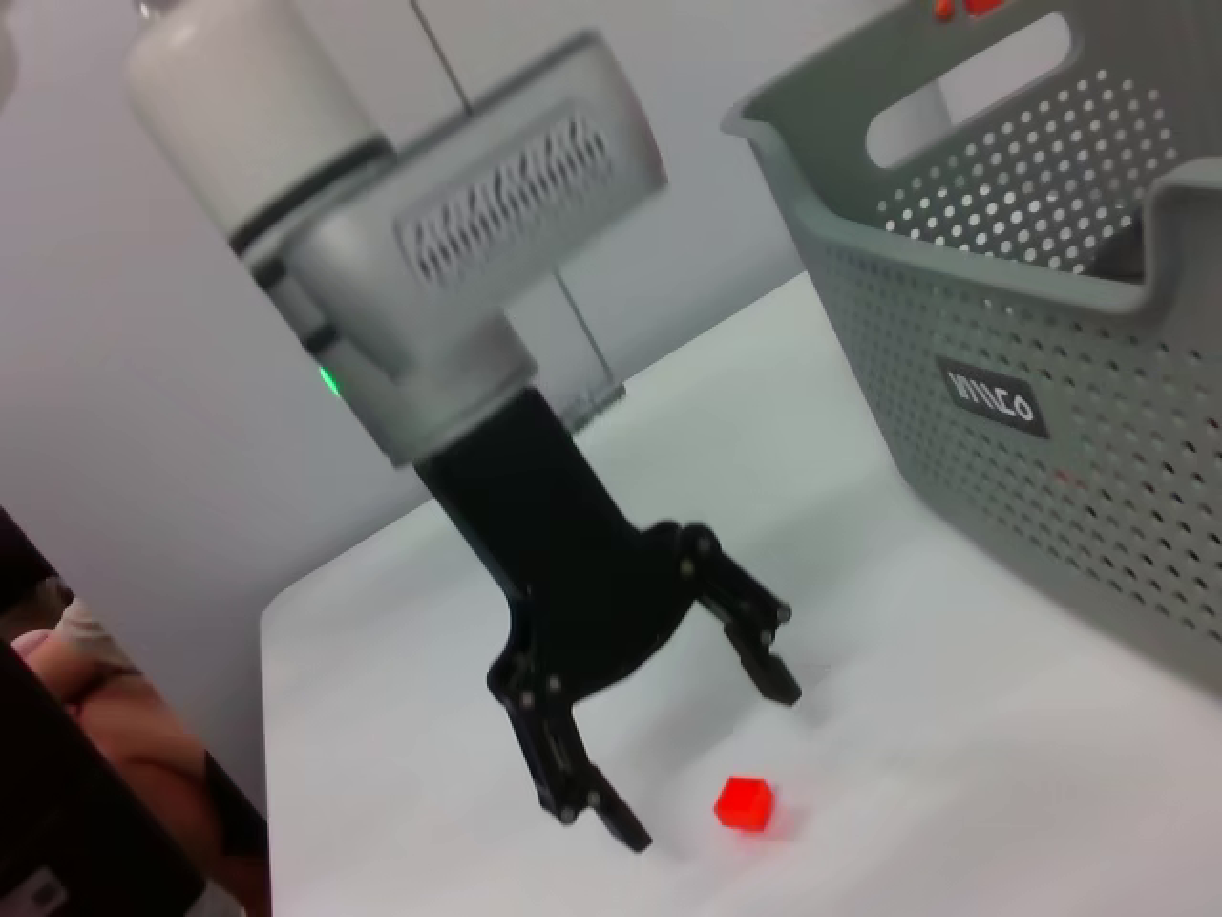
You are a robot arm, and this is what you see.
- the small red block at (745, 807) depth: 0.415 m
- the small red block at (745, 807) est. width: 0.019 m
